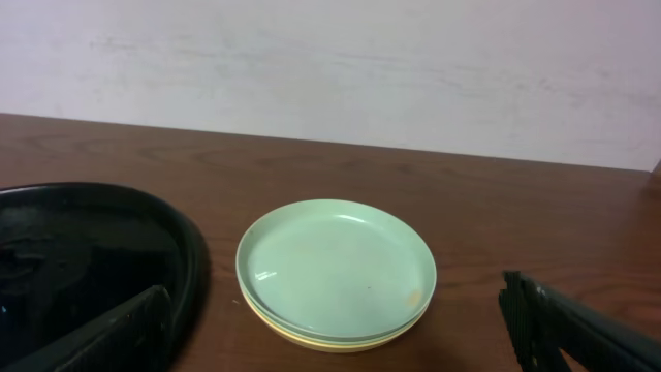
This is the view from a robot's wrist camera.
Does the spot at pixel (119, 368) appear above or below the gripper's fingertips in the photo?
below
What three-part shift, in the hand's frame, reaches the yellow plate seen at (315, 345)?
left: 1.0 cm, down: 14.2 cm and forward: 10.6 cm
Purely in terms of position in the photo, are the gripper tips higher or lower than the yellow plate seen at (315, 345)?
higher
